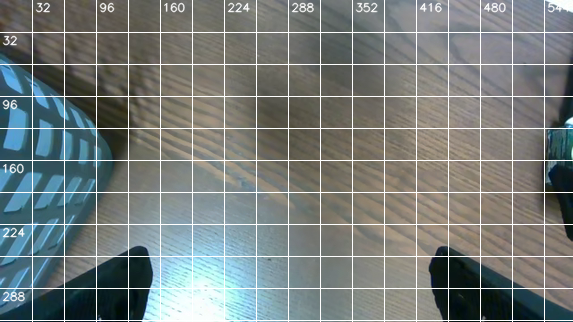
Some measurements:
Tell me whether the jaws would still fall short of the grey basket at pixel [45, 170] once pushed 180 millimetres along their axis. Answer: No
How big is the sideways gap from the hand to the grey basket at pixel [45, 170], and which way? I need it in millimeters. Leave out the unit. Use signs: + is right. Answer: -147
